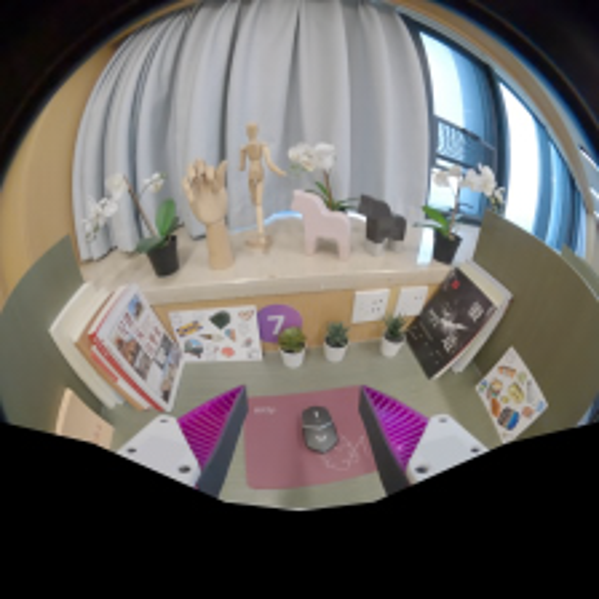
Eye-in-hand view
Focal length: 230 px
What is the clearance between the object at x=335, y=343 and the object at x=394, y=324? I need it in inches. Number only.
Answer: 3.7
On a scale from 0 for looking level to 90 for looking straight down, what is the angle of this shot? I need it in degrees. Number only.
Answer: 35
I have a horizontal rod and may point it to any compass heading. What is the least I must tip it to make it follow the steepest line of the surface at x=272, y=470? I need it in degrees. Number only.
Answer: 0
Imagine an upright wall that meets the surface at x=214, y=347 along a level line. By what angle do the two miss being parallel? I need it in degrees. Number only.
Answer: 9
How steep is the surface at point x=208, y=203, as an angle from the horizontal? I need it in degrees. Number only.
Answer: 81
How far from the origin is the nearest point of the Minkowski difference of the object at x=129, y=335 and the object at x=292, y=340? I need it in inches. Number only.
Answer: 9.9
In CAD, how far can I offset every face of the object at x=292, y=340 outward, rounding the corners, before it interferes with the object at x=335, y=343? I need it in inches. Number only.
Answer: 1.9
